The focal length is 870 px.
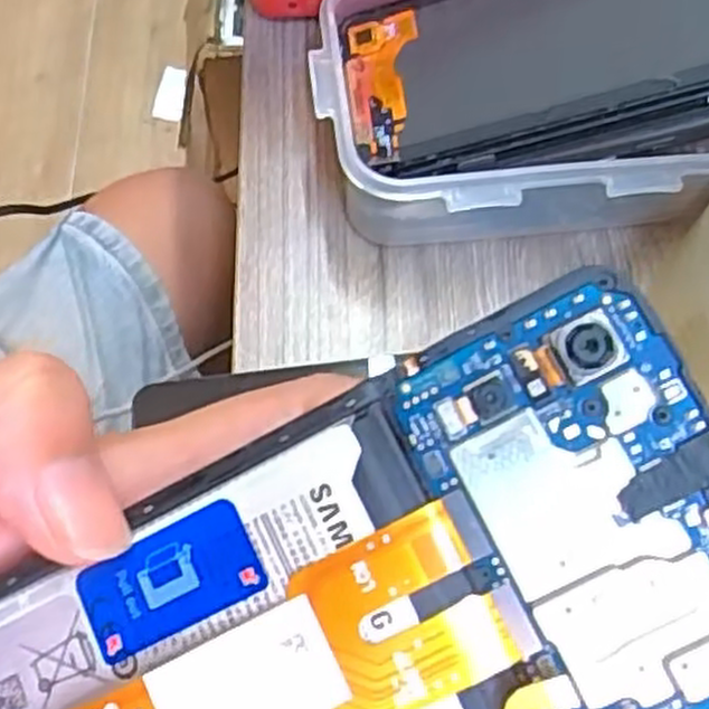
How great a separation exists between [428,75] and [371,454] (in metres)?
0.177

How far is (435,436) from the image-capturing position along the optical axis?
0.151m

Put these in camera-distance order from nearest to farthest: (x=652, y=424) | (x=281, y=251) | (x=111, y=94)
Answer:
(x=652, y=424), (x=281, y=251), (x=111, y=94)

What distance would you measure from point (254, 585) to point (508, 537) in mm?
45

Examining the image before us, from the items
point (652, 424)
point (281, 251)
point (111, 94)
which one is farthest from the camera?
point (111, 94)

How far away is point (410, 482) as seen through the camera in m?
0.152

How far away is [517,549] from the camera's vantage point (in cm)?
14.7

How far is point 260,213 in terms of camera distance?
1.053 feet

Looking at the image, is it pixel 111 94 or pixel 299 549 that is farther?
pixel 111 94

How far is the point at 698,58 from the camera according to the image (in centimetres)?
25.7

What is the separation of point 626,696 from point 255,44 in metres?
0.286

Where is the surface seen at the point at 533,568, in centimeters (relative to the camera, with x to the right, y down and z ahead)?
(2.9, 3.5, 14.6)

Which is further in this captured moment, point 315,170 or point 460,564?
point 315,170

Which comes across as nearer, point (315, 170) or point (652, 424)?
point (652, 424)

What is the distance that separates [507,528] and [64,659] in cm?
8.3

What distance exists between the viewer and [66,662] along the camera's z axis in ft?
0.525

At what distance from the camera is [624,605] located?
0.143 metres

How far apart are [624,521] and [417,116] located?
0.174 meters

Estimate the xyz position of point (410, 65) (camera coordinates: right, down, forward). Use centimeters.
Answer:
(1.9, -9.9, 29.2)

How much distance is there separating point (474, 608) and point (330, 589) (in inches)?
0.95

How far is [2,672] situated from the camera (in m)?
0.162

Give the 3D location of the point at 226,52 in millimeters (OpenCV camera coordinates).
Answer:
(-133, -315, 879)

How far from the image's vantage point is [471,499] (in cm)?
14.9
